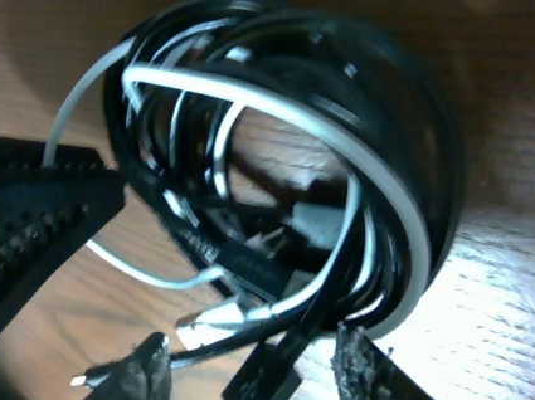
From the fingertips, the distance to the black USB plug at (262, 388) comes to 0.010 metres.
